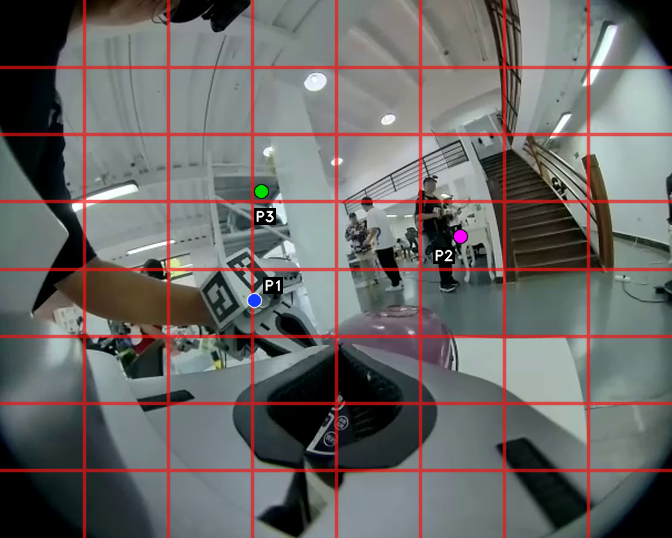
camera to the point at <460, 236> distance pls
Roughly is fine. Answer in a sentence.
Along the camera's viewing axis, the point at <460, 236> is 2.1 metres out.
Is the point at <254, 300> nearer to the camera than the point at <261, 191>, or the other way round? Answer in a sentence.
Of the point at <261, 191> and the point at <254, 300>, the camera is closer to the point at <254, 300>.
